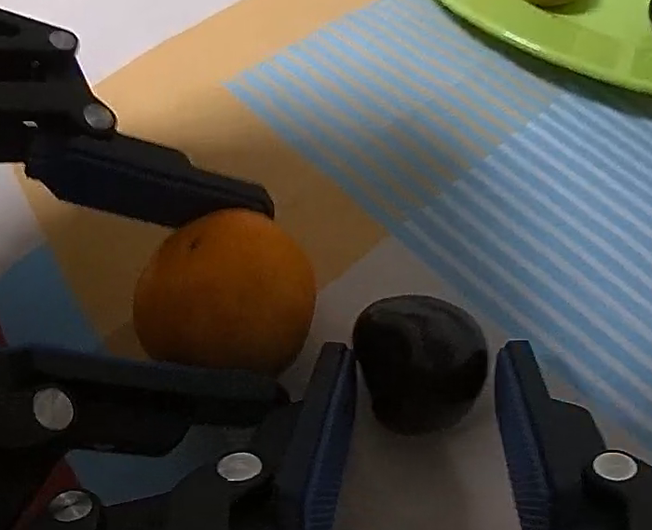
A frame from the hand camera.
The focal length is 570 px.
How far off is the spot at column 367, row 186 from whoever took this picture (centimetres)? 16.4 centimeters
please estimate depth for the dark round fruit at column 422, row 374
Measure in centimetres. 10.9 centimeters
Compared with the spot at column 287, row 426, is the spot at column 112, row 45 closer to the camera? Answer yes or no. No
At what distance from the camera does the spot at column 491, row 342 appear (centimetres)? 13.7 centimeters
Tell me the distance between the camera and the spot at column 557, row 434. Measure in centimetres. 8.5 centimeters
Give an estimate of the distance between the dark round fruit at column 422, row 374 and the spot at column 67, row 42. Measure in centimetres. 11.4 centimeters
Could you estimate how far the spot at column 634, row 380 is from the camera (centimetres)? 12.6 centimeters
